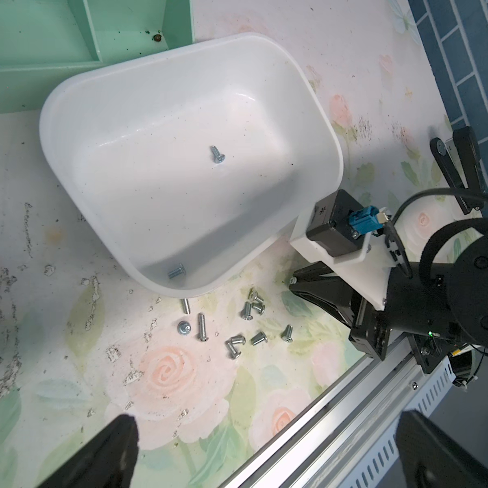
How far forward is the storage box at (326, 139), measured from the fingertips along where the gripper points?
24.8 centimetres

what correction lines the end effector up with the storage box at (326, 139)? horizontal and vertical
Right: 6.1 centimetres and up: 6.3 centimetres

